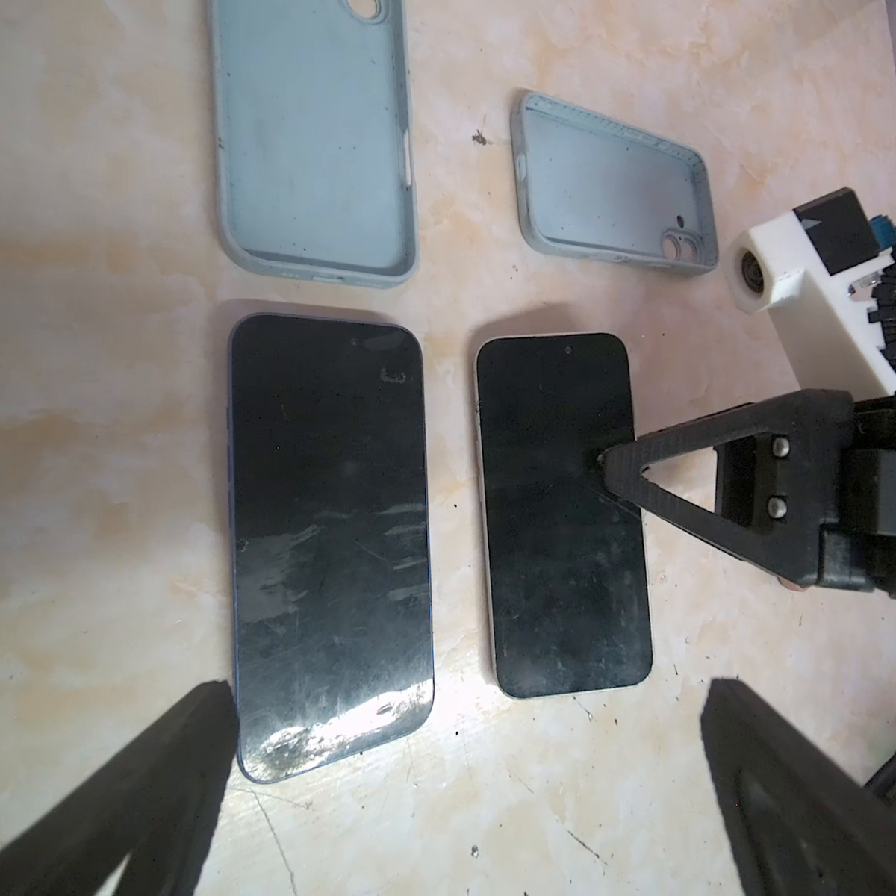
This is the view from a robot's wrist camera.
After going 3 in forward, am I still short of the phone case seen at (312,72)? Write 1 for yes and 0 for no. 1
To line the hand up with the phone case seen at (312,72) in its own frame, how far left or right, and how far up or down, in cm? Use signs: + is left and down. (5.8, -11.6)
